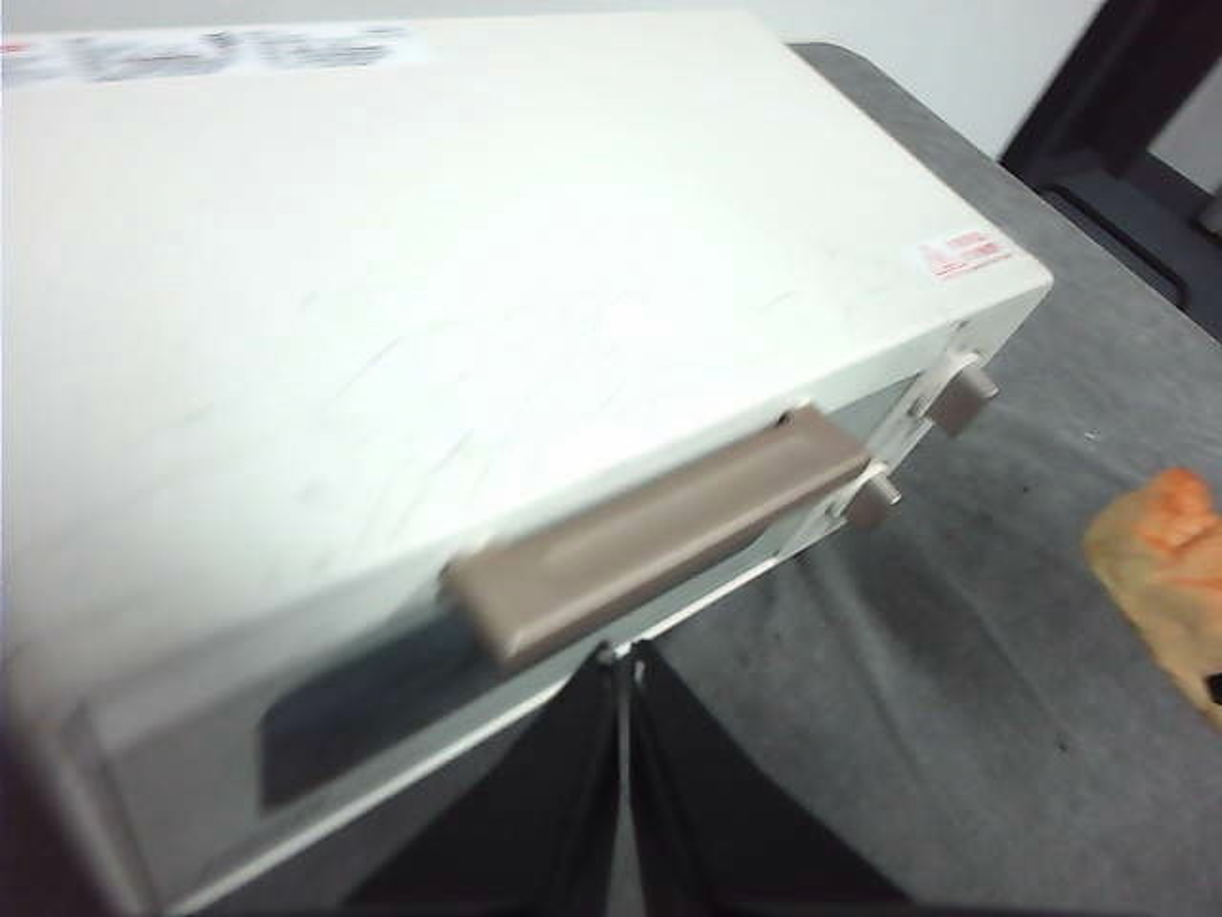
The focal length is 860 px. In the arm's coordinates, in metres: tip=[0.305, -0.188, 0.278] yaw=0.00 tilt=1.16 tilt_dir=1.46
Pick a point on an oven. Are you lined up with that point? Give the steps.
Oven: pixel (438, 285)
Where the gripper would land, going straight down: (565, 772)
Gap right in the image ≈ -0.045 m
Gap up in the image ≈ 0.127 m
Image right, in the arm's axes = (cos(yaw), sin(yaw)) = (cos(0.00), sin(0.00)) = (1.000, 0.000)
Image up, in the arm's axes = (-sin(yaw), cos(yaw)) = (0.000, 1.000)
Move = gap right · image right + gap up · image up = -0.045 · (1.000, 0.000) + 0.127 · (0.000, 1.000) = (-0.045, 0.127) m
Goal = tip + move = (0.305, -0.188) + (-0.045, 0.127) = (0.260, -0.061) m
Distance to move = √((-0.045)² + 0.127²) = 0.135 m
Lined up (within 0.02 m)? 0.135 ≥ 0.02, so no
